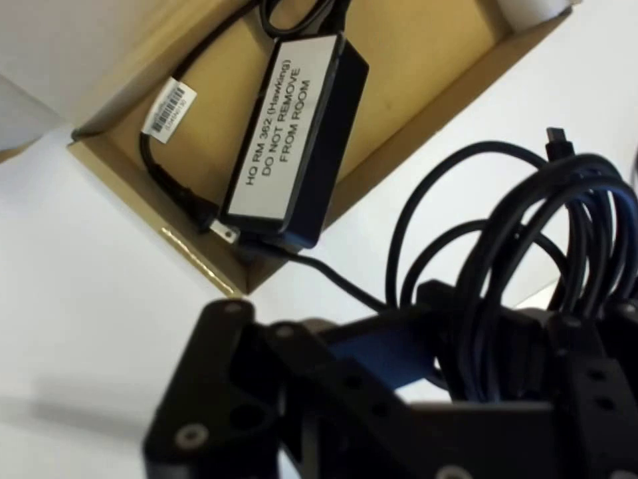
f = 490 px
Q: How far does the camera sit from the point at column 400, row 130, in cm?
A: 35.7 centimetres
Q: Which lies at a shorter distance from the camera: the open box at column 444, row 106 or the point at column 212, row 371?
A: The point at column 212, row 371
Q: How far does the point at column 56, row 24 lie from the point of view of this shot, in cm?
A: 26.6 centimetres
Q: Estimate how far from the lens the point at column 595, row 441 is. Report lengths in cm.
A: 7.5 centimetres
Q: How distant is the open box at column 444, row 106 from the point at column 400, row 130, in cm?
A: 3.5 centimetres
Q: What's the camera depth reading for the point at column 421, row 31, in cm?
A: 34.0 centimetres
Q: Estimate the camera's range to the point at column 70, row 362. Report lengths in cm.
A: 32.7 centimetres
